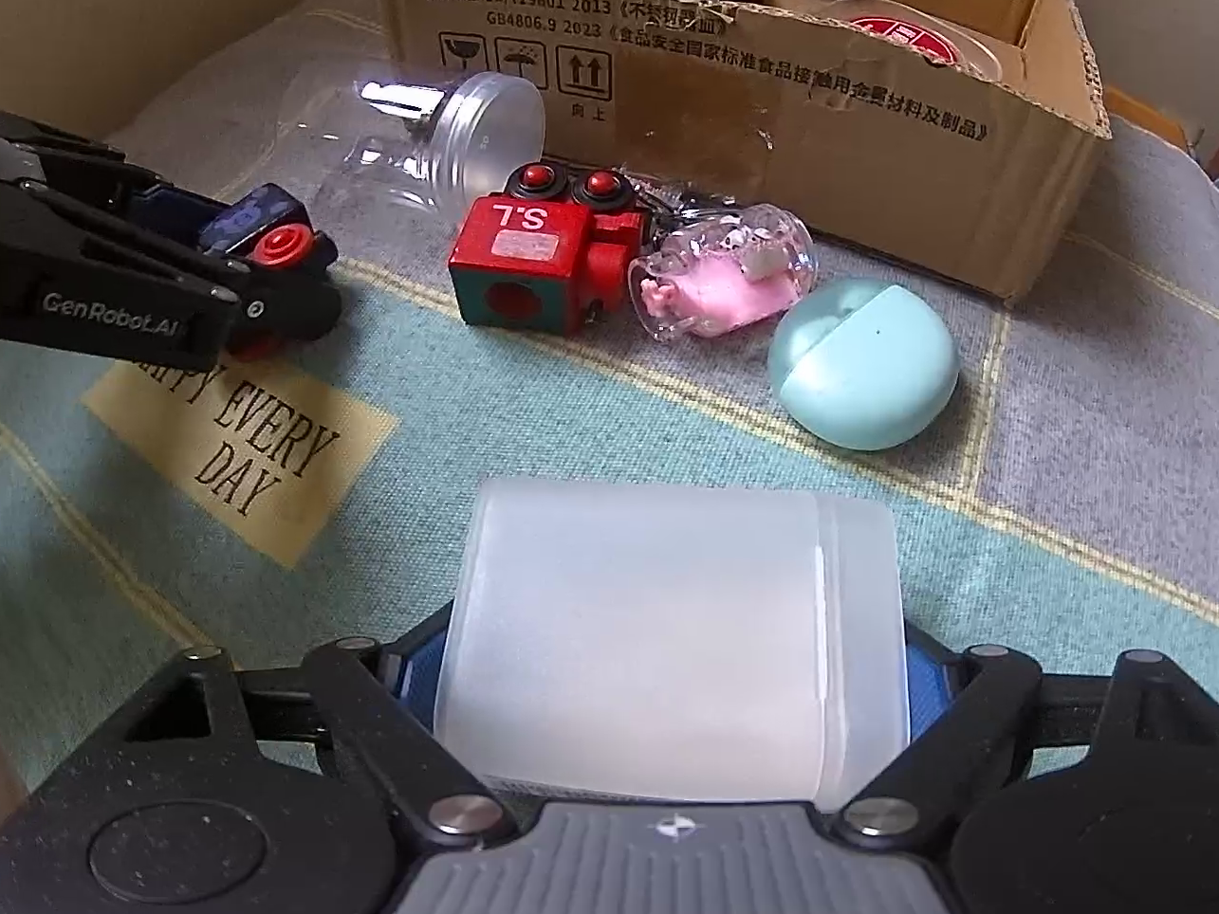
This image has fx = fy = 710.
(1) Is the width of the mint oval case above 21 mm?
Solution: Yep.
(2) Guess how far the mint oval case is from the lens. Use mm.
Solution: 180
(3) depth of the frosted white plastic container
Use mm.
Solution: 104
